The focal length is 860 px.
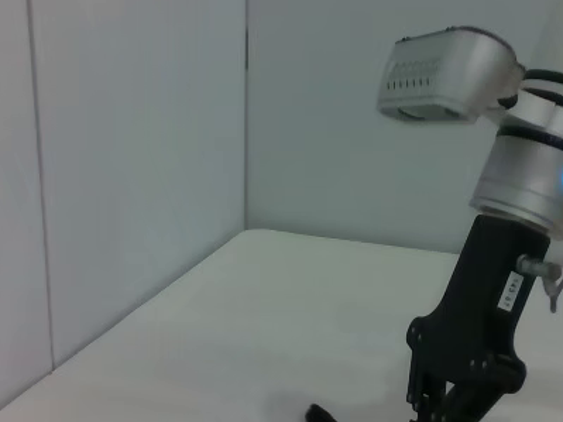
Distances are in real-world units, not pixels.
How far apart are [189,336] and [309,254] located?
0.782 ft

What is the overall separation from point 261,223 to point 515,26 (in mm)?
359

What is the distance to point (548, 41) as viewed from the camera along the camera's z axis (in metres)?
0.48

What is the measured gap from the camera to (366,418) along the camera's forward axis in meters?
0.61

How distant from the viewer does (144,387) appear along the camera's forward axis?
640 mm

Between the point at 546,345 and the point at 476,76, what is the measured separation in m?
0.36

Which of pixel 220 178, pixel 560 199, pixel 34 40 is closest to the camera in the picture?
pixel 560 199

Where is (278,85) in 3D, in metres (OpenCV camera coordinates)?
(-0.003, -0.140, 0.956)

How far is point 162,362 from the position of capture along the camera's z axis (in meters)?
0.68

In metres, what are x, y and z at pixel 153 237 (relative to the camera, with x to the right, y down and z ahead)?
(-0.118, 0.025, 0.793)

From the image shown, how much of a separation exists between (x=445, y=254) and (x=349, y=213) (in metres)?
0.12

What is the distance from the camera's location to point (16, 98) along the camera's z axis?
0.58m

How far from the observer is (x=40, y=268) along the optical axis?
0.63m

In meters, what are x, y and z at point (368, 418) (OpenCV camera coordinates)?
(0.062, 0.147, 0.607)

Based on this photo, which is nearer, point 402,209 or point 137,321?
point 137,321

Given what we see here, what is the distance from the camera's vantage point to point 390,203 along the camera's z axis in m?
0.95

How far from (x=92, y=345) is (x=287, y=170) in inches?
14.08

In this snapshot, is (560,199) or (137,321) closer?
(560,199)

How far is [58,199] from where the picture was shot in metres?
0.64

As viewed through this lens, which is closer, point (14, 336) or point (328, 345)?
point (14, 336)

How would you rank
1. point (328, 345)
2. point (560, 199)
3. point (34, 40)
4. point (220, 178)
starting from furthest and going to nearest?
point (220, 178)
point (328, 345)
point (34, 40)
point (560, 199)

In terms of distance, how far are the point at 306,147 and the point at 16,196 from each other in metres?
0.43

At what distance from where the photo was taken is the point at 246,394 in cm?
63.5
